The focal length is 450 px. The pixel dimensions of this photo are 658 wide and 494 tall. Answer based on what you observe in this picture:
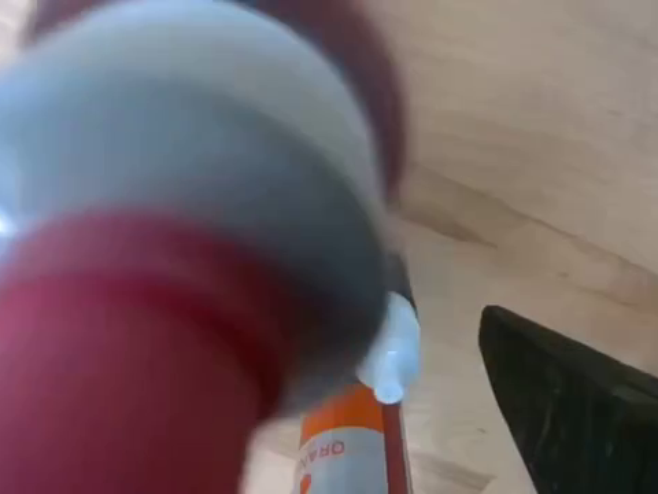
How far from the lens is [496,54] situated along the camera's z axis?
0.108 m

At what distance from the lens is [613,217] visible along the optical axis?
12.5 cm

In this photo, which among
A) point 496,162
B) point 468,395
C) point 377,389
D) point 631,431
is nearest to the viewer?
point 631,431

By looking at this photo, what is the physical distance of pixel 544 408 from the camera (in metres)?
0.081

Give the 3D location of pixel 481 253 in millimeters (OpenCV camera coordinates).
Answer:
(45, 2, 131)

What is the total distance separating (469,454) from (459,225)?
95mm

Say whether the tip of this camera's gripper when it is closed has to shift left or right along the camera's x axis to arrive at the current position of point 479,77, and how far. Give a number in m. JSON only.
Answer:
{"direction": "right", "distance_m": 0.029}

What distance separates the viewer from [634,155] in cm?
11.8

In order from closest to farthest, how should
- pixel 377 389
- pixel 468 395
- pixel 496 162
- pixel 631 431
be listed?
pixel 631 431, pixel 377 389, pixel 496 162, pixel 468 395

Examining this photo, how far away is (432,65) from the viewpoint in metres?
0.109

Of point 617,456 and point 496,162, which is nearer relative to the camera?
point 617,456

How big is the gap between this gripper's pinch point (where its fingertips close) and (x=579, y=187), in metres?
0.071

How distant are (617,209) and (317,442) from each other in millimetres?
109

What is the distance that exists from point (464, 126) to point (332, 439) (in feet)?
0.314

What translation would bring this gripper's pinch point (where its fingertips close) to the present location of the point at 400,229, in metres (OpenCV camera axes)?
(0.012, -0.023, 0.019)

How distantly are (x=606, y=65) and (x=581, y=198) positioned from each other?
0.034 metres

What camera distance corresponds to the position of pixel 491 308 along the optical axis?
102 millimetres

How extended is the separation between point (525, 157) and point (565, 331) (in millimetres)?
60

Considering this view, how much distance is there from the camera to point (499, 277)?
13.4 centimetres

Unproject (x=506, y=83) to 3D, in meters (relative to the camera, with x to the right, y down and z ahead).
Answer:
(0.044, -0.041, 0.111)

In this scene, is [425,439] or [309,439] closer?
[309,439]

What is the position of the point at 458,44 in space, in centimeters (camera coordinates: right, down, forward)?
(3.1, -4.9, 10.7)

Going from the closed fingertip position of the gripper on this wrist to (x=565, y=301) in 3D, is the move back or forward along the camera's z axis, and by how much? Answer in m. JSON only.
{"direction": "forward", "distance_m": 0.028}

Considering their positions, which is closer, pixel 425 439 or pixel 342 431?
pixel 342 431

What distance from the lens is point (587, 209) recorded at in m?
0.124

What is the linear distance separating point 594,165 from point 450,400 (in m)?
0.088

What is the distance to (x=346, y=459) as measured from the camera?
0.401 feet
